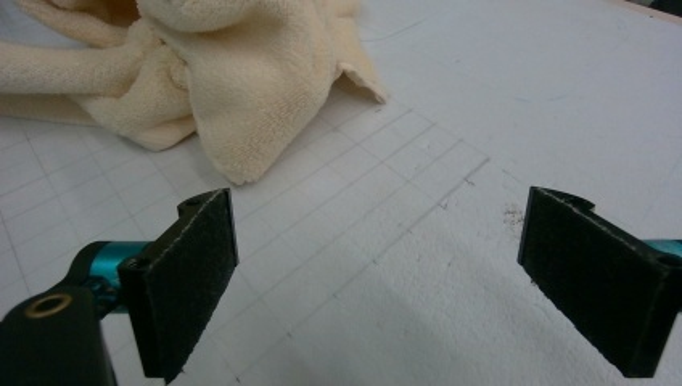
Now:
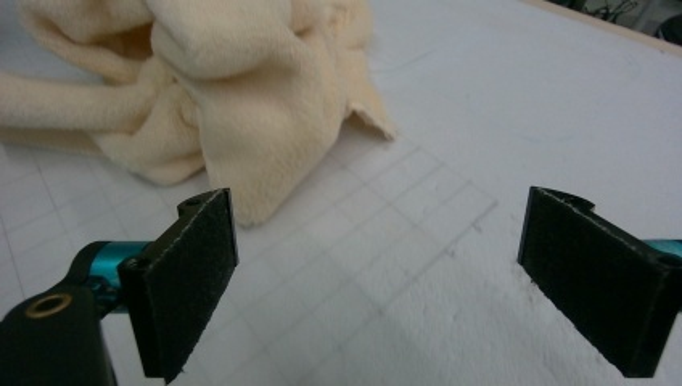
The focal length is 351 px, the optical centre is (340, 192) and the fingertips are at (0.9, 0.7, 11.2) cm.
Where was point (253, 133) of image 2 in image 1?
[243, 87]
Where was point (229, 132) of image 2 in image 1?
[218, 87]
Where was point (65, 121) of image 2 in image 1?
[51, 84]
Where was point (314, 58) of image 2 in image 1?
[302, 9]
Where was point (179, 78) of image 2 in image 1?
[166, 38]
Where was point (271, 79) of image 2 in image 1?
[258, 33]
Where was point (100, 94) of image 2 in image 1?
[87, 55]
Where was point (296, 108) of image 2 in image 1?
[285, 60]
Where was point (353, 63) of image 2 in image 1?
[342, 28]
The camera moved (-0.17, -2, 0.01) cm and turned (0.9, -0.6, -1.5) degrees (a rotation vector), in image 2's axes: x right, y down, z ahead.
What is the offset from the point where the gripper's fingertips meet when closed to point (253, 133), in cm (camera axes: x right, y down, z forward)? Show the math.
In image 1: (243, 87)
Lens distortion: small
With the camera's turn undone = (243, 87) rotated by (-0.9, 0.6, 1.5) degrees = (250, 91)
Disparity in y = 91 − 133 = -42 px
Pixels from centre = 91 − 192 = -101 px
Depth = (focal length × move down − pixels from centre × move ahead) ÷ disparity = (351 × (-2) − (-101) × 0.01) ÷ (-42) = (-702 − (-1.01)) ÷ (-42) = -700.99 ÷ (-42) = 16.7 cm
Right of the camera = (x − centre x) × depth ÷ focal length = (253 − 340) × 16.7 ÷ 351 = -4.1 cm
Down from the camera = (y − centre y) × depth ÷ focal length = (133 − 192) × 16.7 ÷ 351 = -2.8 cm
Offset = (right, down, depth) − fingertips = (-4.1, -2.8, 16.7) − (0.9, 0.7, 11.2) = (-5.0, -3.5, 5.5) cm
Between the fingers? no
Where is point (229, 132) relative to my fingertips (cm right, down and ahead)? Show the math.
In image 1: (218, 87)
Lens distortion: small
With the camera's turn undone = (218, 87) rotated by (-0.9, 0.6, 1.5) degrees = (225, 90)
Disparity in y = 90 − 132 = -42 px
Pixels from centre = 90 − 192 = -102 px
Depth = (focal length × move down − pixels from centre × move ahead) ÷ disparity = (351 × (-2) − (-102) × 0.01) ÷ (-42) = (-702 − (-1.02)) ÷ (-42) = -700.98 ÷ (-42) = 16.7 cm
Right of the camera = (x − centre x) × depth ÷ focal length = (229 − 340) × 16.7 ÷ 351 = -5.3 cm
Down from the camera = (y − centre y) × depth ÷ focal length = (132 − 192) × 16.7 ÷ 351 = -2.9 cm
Offset = (right, down, depth) − fingertips = (-5.3, -2.9, 16.7) − (0.9, 0.7, 11.2) = (-6.2, -3.6, 5.5) cm
Between the fingers? no
